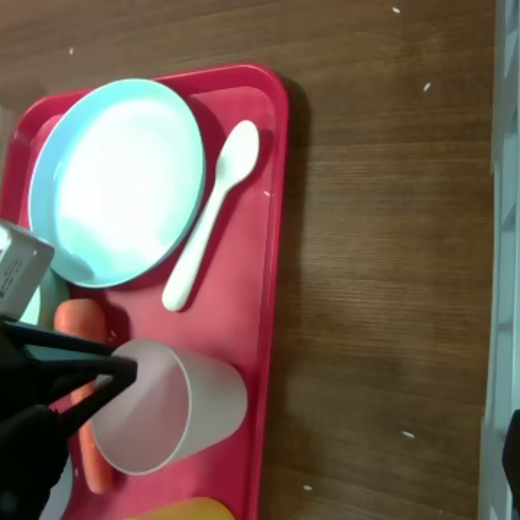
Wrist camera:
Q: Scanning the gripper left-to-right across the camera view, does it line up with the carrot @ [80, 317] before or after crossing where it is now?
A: before
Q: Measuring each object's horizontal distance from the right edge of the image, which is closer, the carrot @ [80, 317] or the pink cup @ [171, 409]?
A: the pink cup
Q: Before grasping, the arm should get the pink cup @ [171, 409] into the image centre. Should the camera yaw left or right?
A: left
